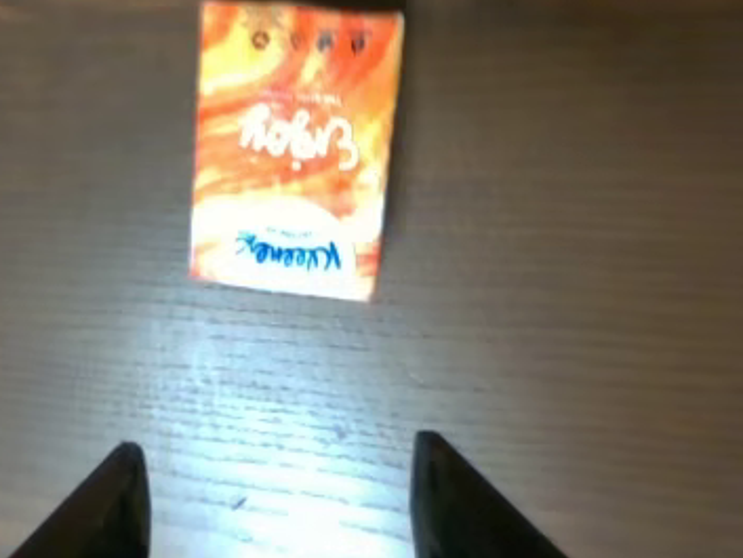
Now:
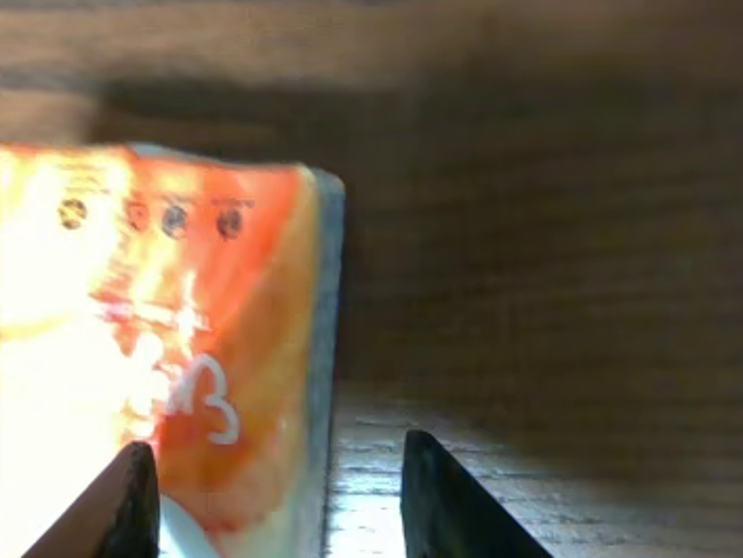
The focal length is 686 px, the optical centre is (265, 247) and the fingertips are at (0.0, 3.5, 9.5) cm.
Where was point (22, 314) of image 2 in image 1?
[224, 99]
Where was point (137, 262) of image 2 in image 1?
[298, 68]
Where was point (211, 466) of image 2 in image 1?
[340, 180]
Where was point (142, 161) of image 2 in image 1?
[304, 9]
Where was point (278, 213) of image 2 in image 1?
[386, 39]
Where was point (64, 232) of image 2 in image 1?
[254, 51]
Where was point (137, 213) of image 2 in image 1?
[300, 40]
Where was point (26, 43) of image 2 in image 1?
out of view
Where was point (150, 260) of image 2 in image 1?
[306, 66]
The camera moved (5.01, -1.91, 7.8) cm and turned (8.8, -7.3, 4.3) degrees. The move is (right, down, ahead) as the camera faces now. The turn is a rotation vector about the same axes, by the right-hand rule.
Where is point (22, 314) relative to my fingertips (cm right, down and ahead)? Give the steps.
Match in image 1: (224, 99)
Lens distortion: small
With the camera's turn undone = (224, 99) rotated by (-8.8, 7.3, -4.3) degrees = (305, 207)
Shift in x = 305 - 22 = 283 px
Pixels from centre = 305 - 265 = 40 px
Depth = (focal length * move right - pixels from centre * move ahead) / shift = (686 * 5.01 - 40 * 7.8) / 283 = (3436.86 - 312) / 283 = 3124.86 / 283 = 11.0 cm
Right of the camera = (x - centre x) * depth / focal length = (22 - 265) * 11.0 / 686 = -3.9 cm
Down from the camera = (y - centre y) * depth / focal length = (314 - 247) * 11.0 / 686 = 1.1 cm
Offset = (right, down, depth) - fingertips = (-3.9, 1.1, 11.0) - (0.0, 3.5, 9.5) = (-3.9, -2.4, 1.5) cm
Would closing now pinch that exact spot? no
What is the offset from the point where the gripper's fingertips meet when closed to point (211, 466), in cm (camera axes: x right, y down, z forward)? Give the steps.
Match in image 1: (340, 180)
Lens distortion: small
With the camera's turn undone = (340, 180) rotated by (-8.8, 7.3, -4.3) degrees = (428, 276)
Shift in x = 428 - 211 = 217 px
Pixels from centre = 428 - 265 = 163 px
Depth = (focal length * move right - pixels from centre * move ahead) / shift = (686 * 5.01 - 163 * 7.8) / 217 = (3436.86 - 1271.4) / 217 = 2165.46 / 217 = 10.0 cm
Right of the camera = (x - centre x) * depth / focal length = (211 - 265) * 10.0 / 686 = -0.8 cm
Down from the camera = (y - centre y) * depth / focal length = (466 - 247) * 10.0 / 686 = 3.2 cm
Offset = (right, down, depth) - fingertips = (-0.8, 3.2, 10.0) - (0.0, 3.5, 9.5) = (-0.8, -0.3, 0.5) cm
Would closing now pinch that exact spot? maybe
